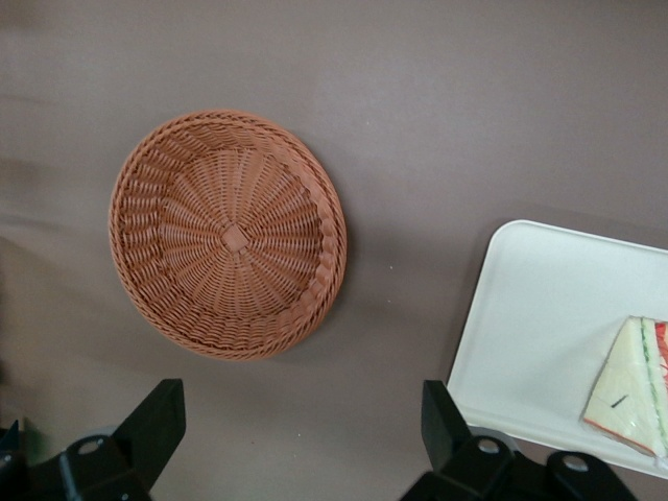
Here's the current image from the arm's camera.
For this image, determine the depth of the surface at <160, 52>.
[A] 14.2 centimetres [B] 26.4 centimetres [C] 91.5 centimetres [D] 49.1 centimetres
[D]
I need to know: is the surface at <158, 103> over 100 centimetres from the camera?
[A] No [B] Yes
[A]
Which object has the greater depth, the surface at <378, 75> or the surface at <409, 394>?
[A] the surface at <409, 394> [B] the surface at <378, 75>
[A]
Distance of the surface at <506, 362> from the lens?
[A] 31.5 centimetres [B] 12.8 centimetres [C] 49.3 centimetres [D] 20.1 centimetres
[C]
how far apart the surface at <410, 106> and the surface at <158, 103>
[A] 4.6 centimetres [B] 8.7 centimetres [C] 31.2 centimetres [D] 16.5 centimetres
[C]
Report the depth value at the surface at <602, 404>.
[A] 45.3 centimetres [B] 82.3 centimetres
[A]
